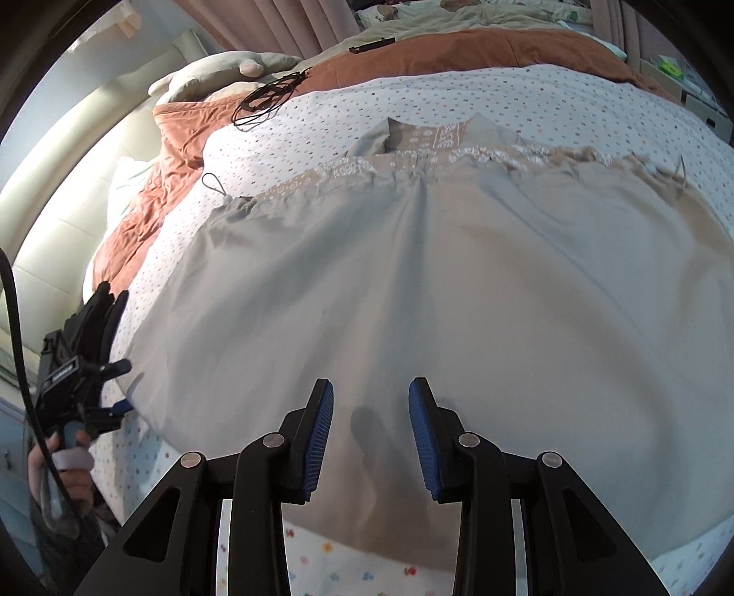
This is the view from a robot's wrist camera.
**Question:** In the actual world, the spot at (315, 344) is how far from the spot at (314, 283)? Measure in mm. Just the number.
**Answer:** 54

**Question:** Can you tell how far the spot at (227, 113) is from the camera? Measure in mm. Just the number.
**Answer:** 611

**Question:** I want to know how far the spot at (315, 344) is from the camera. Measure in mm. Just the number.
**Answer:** 191

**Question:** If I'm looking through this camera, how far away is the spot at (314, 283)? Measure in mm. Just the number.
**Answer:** 221

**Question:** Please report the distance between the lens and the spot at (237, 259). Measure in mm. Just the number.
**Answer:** 282

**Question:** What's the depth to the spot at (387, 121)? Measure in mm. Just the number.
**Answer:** 301

